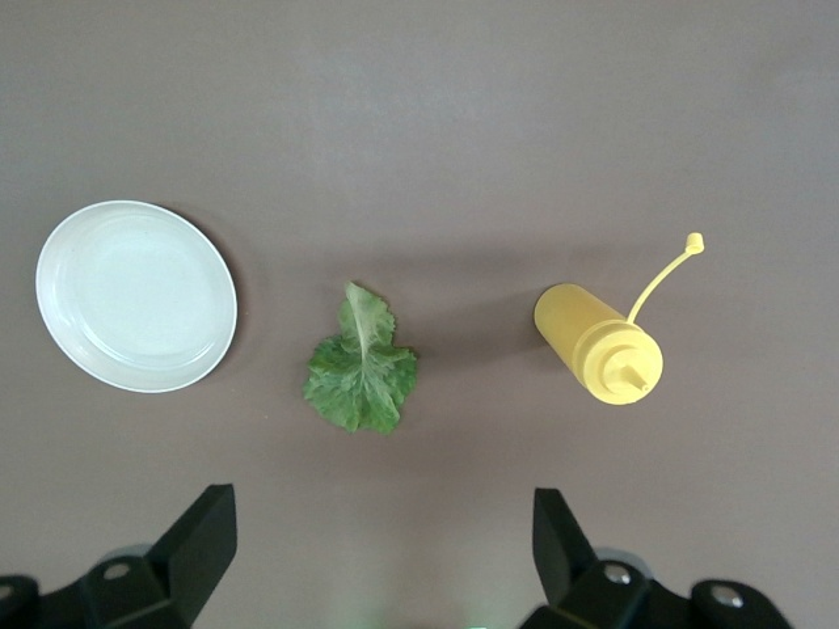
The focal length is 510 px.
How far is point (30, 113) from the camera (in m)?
0.479
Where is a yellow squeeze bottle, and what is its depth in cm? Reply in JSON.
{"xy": [612, 357], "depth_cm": 37.2}
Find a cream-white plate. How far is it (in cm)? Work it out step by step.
Position in the image: (135, 288)
Opposite edges: (48, 237), (223, 353)
Size in the image = sqrt((223 - 48)**2 + (353 - 237)**2) = 210 px
Physical size ~ 20.1 cm
Depth = focal length * physical size / size in the image = 510 * 20.1 / 210 = 48.8 cm
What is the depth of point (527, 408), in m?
0.569
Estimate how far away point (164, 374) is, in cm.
54.2
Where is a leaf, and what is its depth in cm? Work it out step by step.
Position in the image: (362, 376)
Opposite edges: (337, 424), (391, 313)
Size in the image = sqrt((391 - 337)**2 + (424 - 313)**2) = 123 px
Physical size ~ 13.8 cm
Depth = focal length * physical size / size in the image = 510 * 13.8 / 123 = 57.2 cm
